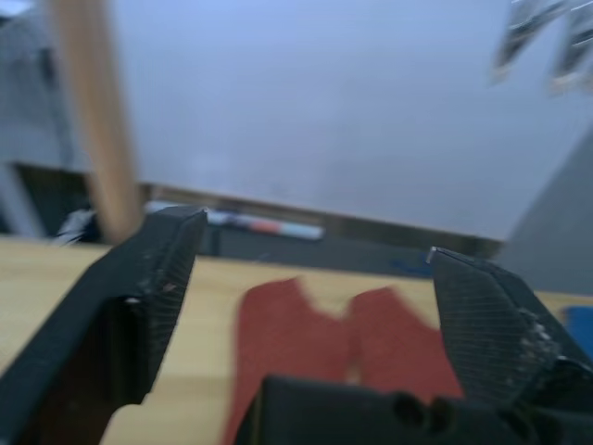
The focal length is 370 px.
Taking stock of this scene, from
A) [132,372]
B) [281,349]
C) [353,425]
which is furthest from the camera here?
[281,349]

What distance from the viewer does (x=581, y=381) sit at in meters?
0.060

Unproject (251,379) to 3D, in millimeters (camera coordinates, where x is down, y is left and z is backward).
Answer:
(119, 32, -274)

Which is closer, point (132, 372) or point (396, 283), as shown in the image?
point (132, 372)

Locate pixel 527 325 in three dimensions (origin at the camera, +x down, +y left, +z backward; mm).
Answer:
(19, -43, -66)

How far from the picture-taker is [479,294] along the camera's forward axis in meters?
0.080

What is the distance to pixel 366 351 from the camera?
0.916 feet

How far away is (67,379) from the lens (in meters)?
0.061

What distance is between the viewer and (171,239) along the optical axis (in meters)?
0.073

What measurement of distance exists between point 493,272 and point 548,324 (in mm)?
16

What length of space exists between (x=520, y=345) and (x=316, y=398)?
41 millimetres

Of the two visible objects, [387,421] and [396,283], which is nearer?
[387,421]

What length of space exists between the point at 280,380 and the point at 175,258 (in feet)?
0.106

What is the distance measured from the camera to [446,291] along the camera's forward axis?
9.6 cm

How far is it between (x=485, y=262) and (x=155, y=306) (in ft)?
0.240

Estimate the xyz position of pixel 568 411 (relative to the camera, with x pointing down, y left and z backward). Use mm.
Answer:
(33, -48, -63)

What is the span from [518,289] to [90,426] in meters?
0.090

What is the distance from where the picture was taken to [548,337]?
63mm

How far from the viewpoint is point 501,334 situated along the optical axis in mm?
71

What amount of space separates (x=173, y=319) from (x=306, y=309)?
23.7 centimetres

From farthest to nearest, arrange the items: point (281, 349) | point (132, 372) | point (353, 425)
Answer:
point (281, 349) > point (132, 372) > point (353, 425)

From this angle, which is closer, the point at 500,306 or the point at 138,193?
the point at 500,306

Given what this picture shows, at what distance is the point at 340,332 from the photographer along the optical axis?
29.0 centimetres
